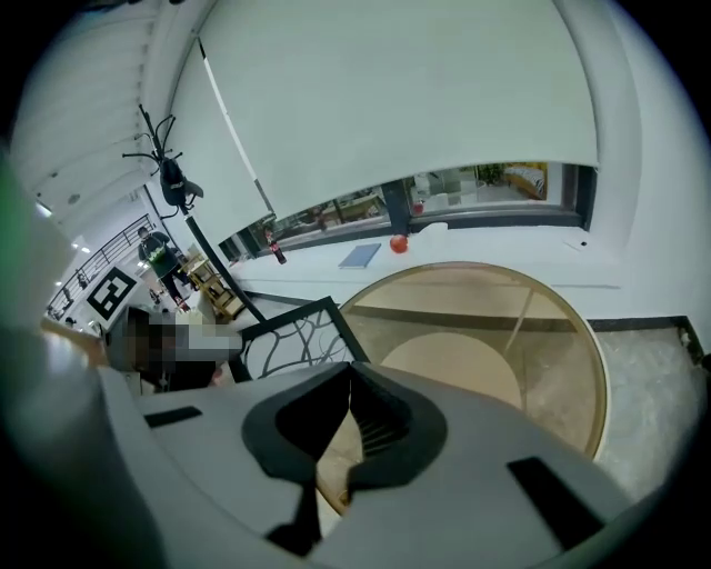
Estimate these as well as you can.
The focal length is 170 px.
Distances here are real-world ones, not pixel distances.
### Now find how far the point at x=370, y=126 is from the point at x=319, y=271.
I get 72.9 cm.

### Now find how far the point at x=246, y=316 is from the point at x=252, y=189.
I get 122.0 cm.

### Now find how far the point at x=294, y=292 is from the point at x=299, y=222.
I get 57.6 cm.

